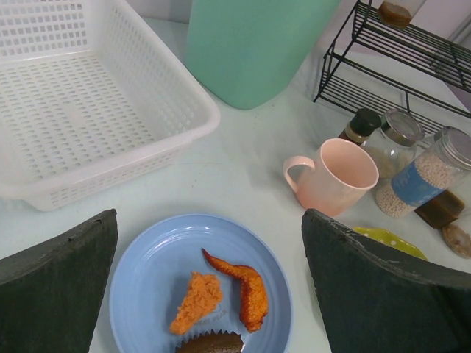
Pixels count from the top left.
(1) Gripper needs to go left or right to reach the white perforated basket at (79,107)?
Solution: left
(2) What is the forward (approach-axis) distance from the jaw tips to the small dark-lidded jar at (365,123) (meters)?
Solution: roughly 0.285 m
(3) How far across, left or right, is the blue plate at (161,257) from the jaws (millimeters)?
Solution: left by 58 mm
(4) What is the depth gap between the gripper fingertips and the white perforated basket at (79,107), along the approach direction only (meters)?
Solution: roughly 0.305 m
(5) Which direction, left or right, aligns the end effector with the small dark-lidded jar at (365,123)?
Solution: right
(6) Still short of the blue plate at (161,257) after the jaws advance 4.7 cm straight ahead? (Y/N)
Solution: Y
